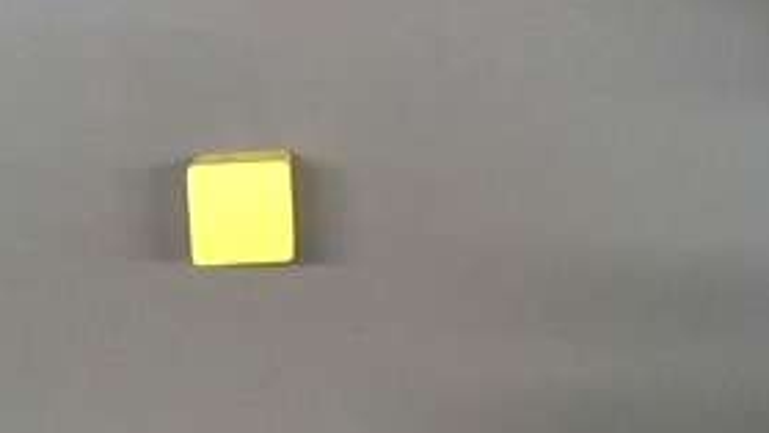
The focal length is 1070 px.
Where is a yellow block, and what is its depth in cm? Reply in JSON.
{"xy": [241, 210], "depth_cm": 51.6}
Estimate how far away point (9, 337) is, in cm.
58.2
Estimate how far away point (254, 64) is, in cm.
55.6
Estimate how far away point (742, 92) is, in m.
0.545
